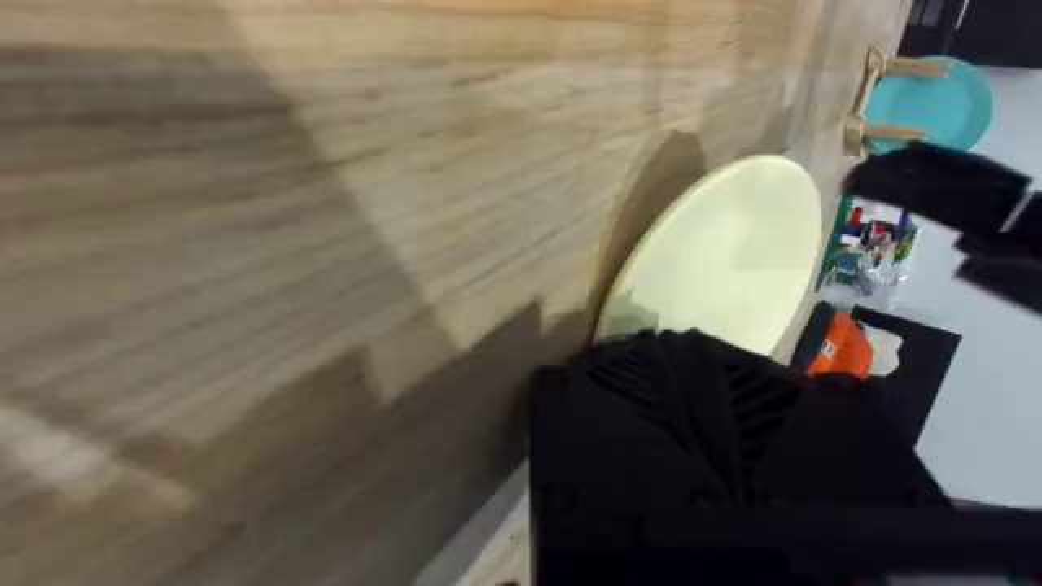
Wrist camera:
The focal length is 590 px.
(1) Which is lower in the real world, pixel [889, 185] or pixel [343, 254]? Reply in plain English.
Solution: Of pixel [889, 185] and pixel [343, 254], pixel [343, 254] is lower.
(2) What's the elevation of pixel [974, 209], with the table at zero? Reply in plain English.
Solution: Relative to the table, the height of pixel [974, 209] is 104 millimeters.
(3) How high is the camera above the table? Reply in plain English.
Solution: The lens's height over the table is 70 millimeters.
